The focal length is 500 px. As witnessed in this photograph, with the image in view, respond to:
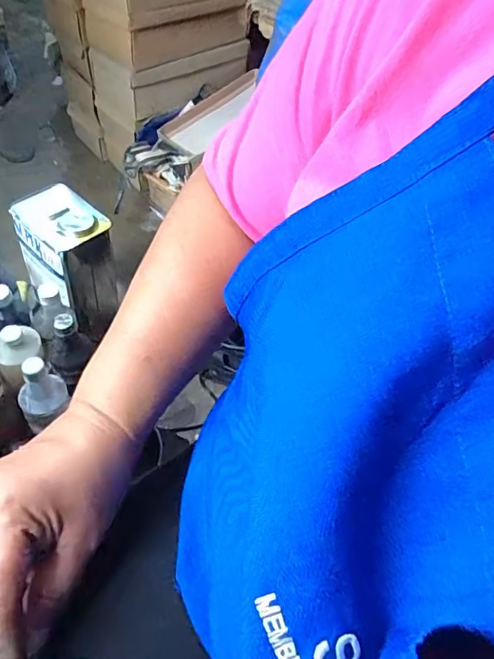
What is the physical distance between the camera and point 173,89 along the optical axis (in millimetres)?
1036

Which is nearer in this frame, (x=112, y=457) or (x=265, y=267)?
(x=265, y=267)

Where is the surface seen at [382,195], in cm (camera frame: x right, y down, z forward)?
(4.5, -4.6, 17.0)

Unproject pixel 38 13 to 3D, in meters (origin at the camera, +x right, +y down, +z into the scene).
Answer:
(-0.867, -1.311, 1.896)

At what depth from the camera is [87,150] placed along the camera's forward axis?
129.7 centimetres

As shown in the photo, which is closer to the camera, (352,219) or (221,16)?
(352,219)

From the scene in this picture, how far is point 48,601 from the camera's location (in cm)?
25.5

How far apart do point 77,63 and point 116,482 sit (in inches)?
43.56

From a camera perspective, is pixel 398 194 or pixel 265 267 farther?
pixel 265 267

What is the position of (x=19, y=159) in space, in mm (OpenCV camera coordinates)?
(-601, -448, 1226)

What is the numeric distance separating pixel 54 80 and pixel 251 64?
2.535 ft

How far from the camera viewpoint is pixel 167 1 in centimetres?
90.5

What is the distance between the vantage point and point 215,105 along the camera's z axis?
3.597 feet

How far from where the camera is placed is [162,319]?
0.307 meters

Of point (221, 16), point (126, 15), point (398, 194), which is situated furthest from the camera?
point (221, 16)

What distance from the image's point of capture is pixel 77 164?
1294 mm

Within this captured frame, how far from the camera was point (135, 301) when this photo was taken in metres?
0.321

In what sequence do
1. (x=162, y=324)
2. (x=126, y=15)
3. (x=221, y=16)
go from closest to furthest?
(x=162, y=324) → (x=126, y=15) → (x=221, y=16)

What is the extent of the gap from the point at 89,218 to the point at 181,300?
1.805 ft

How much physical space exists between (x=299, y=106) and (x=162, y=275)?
0.138 metres

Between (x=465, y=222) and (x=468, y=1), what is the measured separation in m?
0.082

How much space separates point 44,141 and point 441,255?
141.1 centimetres

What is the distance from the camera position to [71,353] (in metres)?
0.766
